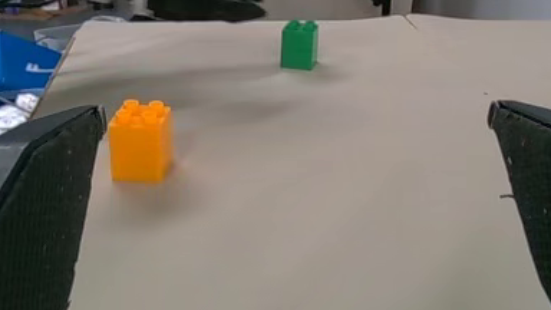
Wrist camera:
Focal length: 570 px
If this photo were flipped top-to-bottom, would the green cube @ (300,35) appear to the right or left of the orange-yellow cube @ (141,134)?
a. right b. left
a. right

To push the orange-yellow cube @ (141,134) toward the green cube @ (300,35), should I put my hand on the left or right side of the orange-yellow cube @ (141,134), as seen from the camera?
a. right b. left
b. left

